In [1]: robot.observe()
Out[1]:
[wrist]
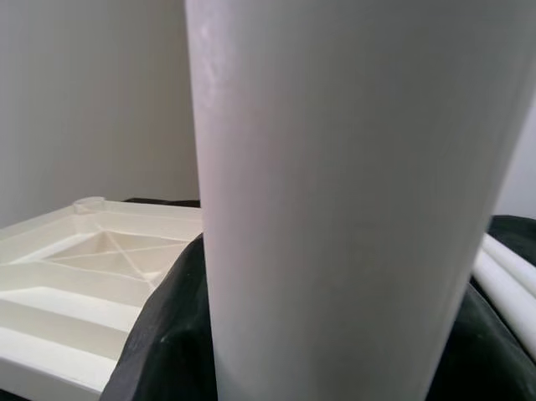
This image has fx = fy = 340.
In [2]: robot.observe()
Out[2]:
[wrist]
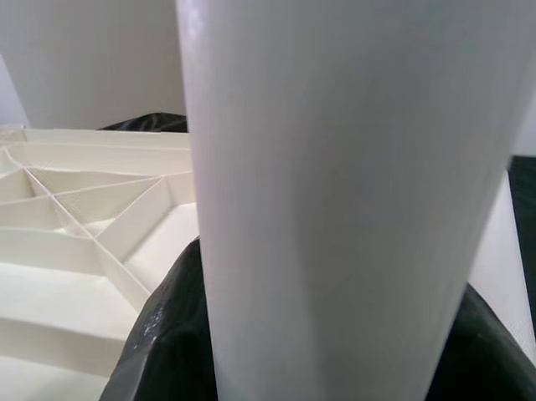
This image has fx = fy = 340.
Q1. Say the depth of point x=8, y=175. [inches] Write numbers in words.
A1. eleven inches

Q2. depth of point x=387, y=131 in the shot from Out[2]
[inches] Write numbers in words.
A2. two inches

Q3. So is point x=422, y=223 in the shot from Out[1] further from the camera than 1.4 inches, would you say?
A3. yes

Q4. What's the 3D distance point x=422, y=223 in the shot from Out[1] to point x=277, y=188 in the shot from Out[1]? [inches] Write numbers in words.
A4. one inch

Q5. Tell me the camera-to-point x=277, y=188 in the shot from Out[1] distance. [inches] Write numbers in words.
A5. two inches

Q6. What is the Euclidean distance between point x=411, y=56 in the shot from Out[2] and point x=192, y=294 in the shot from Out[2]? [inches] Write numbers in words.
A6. two inches

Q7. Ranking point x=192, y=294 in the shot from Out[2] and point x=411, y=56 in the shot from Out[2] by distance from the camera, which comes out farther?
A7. point x=192, y=294 in the shot from Out[2]

